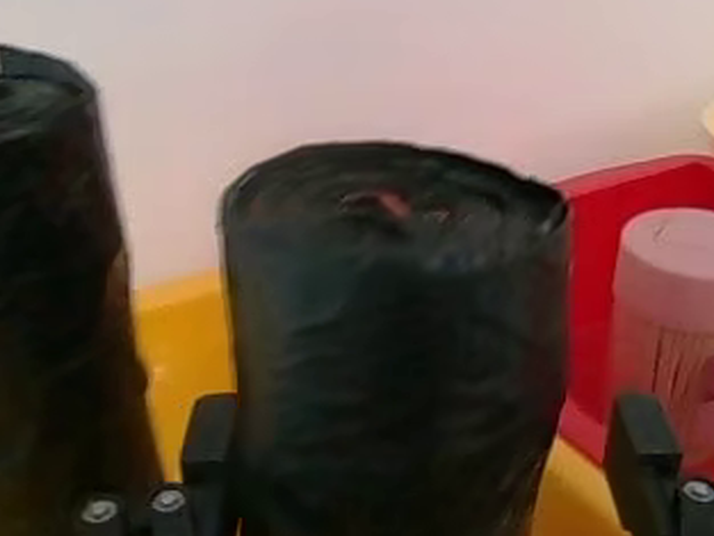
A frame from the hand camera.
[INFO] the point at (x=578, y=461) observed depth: 21.4 centimeters
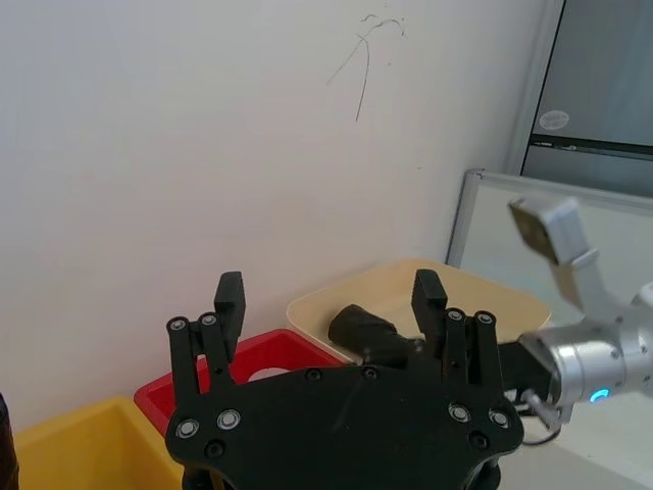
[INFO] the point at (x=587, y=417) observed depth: 48.3 centimeters
